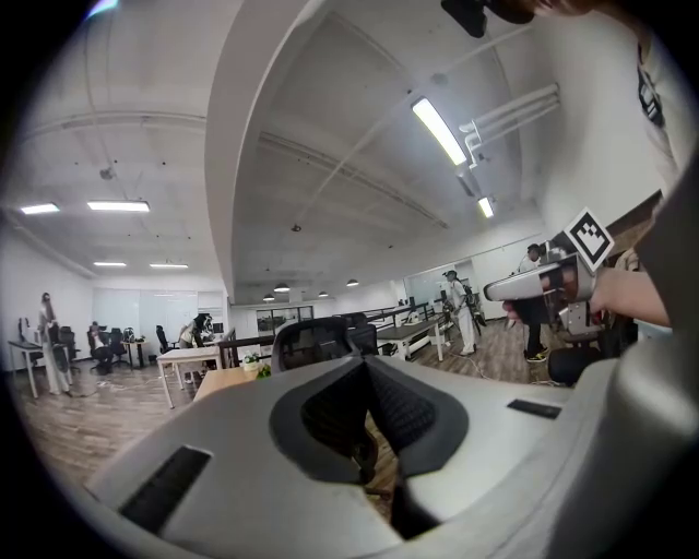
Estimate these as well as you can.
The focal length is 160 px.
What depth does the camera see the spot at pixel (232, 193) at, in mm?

about 1064 mm

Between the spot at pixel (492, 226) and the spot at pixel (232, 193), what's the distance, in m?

about 6.218 m

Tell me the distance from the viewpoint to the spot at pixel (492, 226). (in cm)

about 420.6 cm

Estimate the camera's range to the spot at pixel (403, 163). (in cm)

about 245.2 cm

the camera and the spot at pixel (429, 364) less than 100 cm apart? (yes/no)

no

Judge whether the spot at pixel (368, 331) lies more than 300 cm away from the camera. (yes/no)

no

